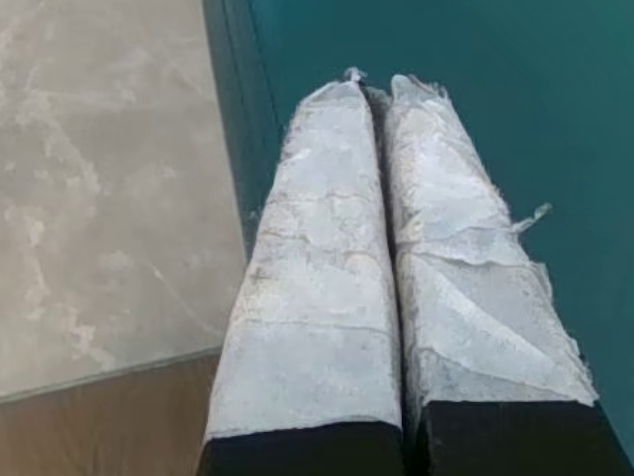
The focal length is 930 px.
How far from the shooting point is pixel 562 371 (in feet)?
0.287

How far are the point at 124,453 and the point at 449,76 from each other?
2.114 feet

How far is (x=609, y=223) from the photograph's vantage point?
220 mm

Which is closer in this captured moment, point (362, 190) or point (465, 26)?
point (362, 190)

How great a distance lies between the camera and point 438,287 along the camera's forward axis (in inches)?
3.77

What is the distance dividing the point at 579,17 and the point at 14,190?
0.757 metres

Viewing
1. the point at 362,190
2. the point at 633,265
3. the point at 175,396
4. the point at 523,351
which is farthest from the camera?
the point at 175,396

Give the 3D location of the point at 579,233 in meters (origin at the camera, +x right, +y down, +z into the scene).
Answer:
(0.062, -0.002, 0.220)

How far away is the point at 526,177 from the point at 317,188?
0.398 feet

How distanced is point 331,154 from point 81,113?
34.11 inches

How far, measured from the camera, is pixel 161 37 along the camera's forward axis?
39.00 inches

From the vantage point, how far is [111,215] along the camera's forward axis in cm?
89.7

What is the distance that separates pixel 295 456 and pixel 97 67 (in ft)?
3.086

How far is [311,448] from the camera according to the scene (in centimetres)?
8.1

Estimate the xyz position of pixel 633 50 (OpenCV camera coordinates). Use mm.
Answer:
(82, -49, 237)

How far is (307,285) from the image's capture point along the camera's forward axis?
0.100m

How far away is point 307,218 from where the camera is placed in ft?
0.359

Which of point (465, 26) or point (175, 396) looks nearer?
point (465, 26)

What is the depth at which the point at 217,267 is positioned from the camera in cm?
88.0

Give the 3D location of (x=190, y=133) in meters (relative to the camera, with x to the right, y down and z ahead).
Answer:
(-0.131, -0.110, 0.941)

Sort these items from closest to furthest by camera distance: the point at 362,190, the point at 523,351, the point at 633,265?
the point at 523,351 < the point at 362,190 < the point at 633,265

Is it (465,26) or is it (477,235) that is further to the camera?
(465,26)

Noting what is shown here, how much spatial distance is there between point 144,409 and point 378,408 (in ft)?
2.508
